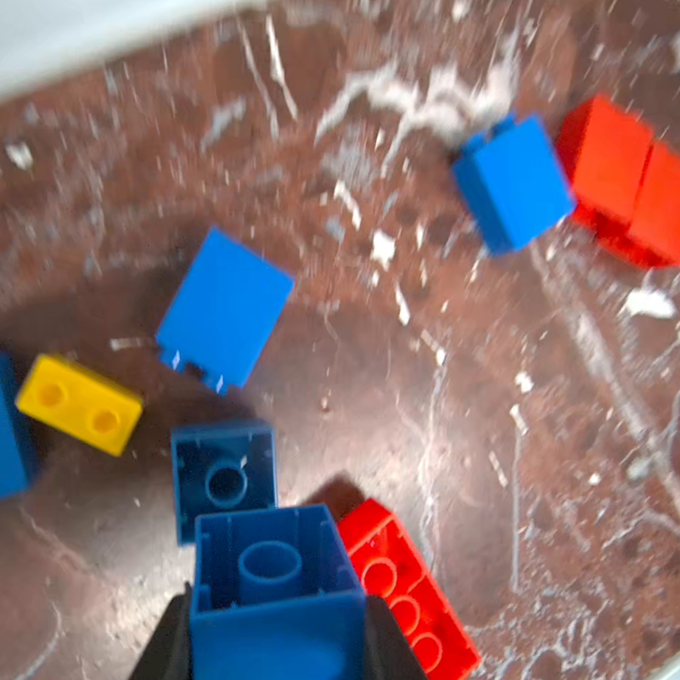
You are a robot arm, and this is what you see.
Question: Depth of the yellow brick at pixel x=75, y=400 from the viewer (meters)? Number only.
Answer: 0.139

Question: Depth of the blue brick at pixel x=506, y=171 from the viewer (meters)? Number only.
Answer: 0.176

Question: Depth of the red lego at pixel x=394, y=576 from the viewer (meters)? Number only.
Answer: 0.161

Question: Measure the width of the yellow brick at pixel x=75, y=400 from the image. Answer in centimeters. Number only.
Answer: 1.8

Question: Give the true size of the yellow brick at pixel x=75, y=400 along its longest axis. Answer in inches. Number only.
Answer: 1.3

